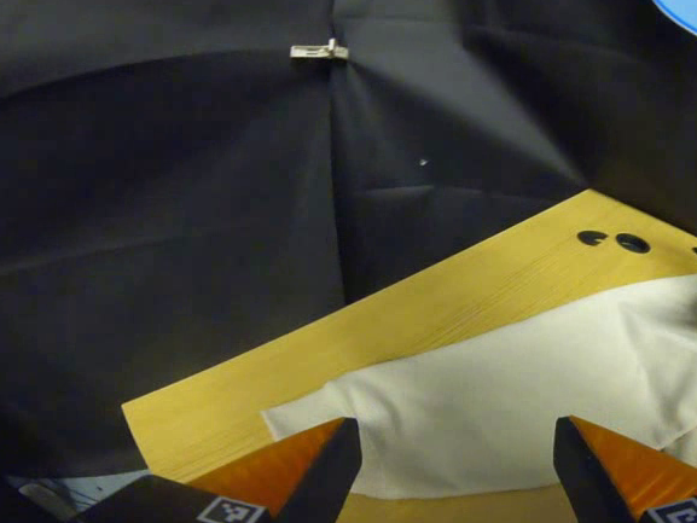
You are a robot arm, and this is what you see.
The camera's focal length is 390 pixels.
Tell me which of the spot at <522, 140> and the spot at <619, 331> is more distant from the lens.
the spot at <522, 140>
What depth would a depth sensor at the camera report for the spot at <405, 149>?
65.0 centimeters
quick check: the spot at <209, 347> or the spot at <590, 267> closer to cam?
the spot at <590, 267>
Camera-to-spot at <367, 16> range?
54.6 centimeters
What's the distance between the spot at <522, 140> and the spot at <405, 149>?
20.6 centimeters
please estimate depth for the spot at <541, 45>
45.1 centimeters
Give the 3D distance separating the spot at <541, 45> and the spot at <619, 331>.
48.9 centimeters
